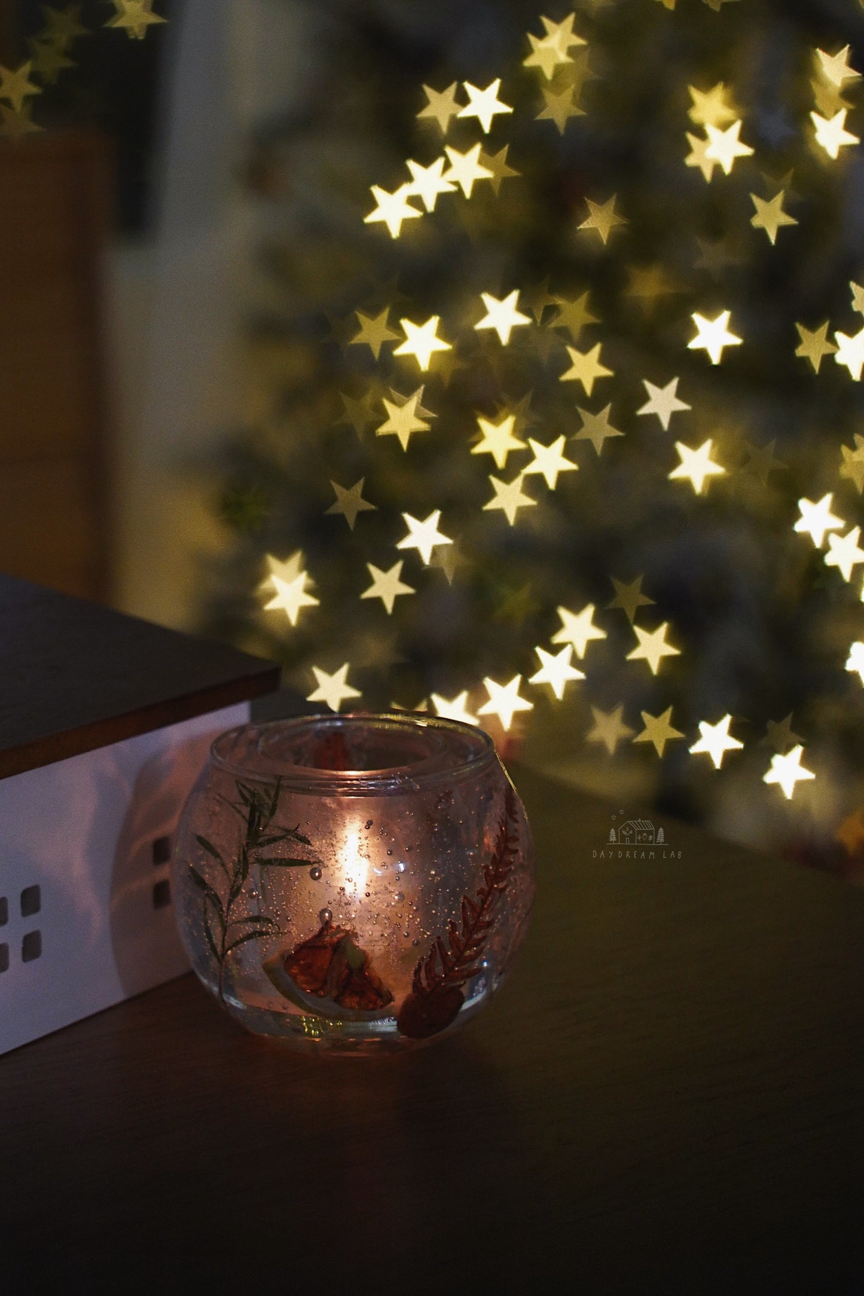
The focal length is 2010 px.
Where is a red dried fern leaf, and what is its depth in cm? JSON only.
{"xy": [472, 918], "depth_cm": 50.3}
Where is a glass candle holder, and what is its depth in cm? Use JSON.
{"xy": [354, 877], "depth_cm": 49.5}
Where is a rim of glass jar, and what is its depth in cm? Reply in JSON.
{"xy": [358, 776], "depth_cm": 50.1}
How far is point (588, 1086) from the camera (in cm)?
51.0
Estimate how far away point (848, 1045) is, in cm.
52.7
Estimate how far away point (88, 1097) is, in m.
0.508
